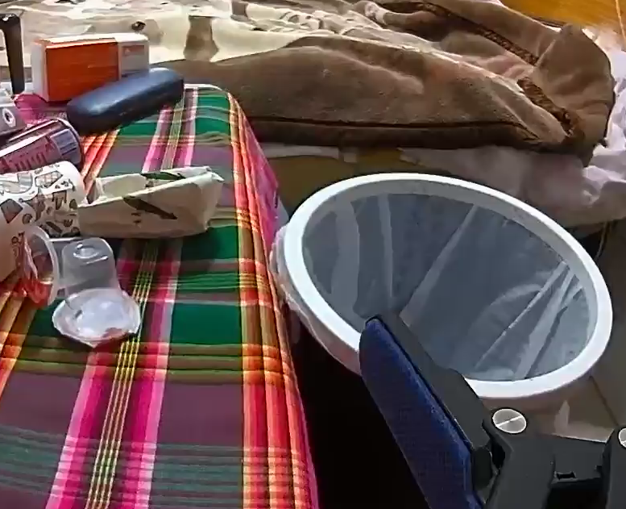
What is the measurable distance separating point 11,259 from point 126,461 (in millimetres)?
147

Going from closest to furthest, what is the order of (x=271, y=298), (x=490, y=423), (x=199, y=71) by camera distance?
(x=490, y=423) → (x=271, y=298) → (x=199, y=71)

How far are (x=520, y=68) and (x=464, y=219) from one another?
800mm

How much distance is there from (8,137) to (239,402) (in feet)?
0.818

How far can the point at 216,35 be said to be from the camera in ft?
3.323

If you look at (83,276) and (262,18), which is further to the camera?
(262,18)

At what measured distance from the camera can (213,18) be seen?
3.462ft

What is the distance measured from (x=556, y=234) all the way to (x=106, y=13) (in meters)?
1.428

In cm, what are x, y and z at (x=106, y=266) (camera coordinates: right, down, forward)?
(-9.7, 0.7, 22.2)

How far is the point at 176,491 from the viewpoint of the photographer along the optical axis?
0.175 m

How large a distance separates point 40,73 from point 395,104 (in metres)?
0.527

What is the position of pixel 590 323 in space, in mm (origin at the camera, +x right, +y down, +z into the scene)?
(194, 52, 301)

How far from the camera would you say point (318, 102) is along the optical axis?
74.7cm

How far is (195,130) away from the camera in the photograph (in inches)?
17.87

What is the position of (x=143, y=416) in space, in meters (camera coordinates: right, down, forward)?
(-0.070, 0.073, 0.201)

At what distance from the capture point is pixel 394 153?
2.543ft

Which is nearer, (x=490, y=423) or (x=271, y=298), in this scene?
(x=490, y=423)

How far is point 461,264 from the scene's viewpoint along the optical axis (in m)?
0.439

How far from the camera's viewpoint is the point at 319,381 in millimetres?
276

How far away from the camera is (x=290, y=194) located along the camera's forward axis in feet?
2.562

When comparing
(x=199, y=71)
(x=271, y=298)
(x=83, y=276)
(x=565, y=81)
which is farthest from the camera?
(x=565, y=81)

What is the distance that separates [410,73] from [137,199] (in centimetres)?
64.6
